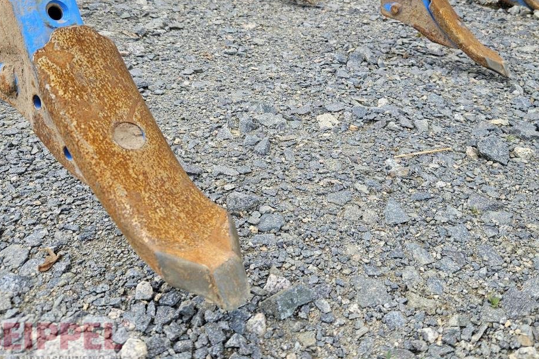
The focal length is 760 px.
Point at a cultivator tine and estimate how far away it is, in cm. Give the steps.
Pixel: (137, 167)
Edge pixels: (49, 39), (231, 306)
Apparent span = √((231 − 49)² + (306 − 39)²) = 323 px
Real span ≈ 28.3 cm
Distance from the camera = focal length × real span ÷ apparent span = 760 × 28.3 ÷ 323 = 66.6 cm
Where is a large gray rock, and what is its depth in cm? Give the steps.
Pixel: (287, 301)
Edge pixels: (262, 311), (313, 292)
Apparent span = √((313 − 262)² + (311 − 292)²) = 54 px
Real span ≈ 4.9 cm
Distance from the camera = focal length × real span ÷ apparent span = 760 × 4.9 ÷ 54 = 69.0 cm
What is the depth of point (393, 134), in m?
1.011
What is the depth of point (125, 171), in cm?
66.6
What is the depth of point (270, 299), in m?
0.683
